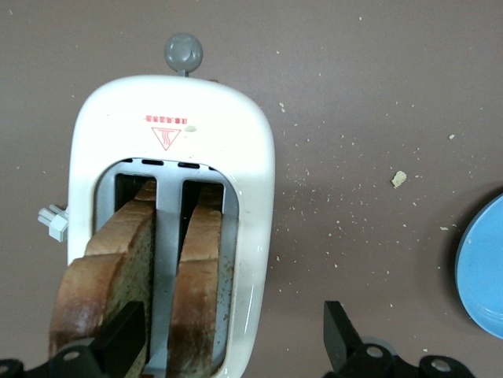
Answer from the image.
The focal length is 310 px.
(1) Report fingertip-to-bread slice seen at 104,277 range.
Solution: 6.8cm
